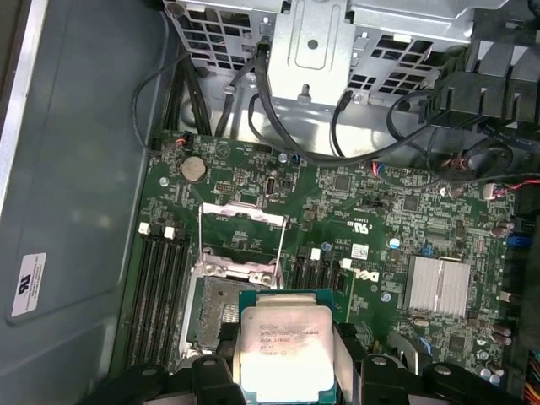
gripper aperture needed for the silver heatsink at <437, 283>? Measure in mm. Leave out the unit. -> 47
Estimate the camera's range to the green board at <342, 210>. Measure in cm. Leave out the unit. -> 27.5
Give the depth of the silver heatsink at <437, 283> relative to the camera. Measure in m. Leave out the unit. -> 0.259
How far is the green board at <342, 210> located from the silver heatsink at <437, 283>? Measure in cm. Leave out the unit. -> 9.2
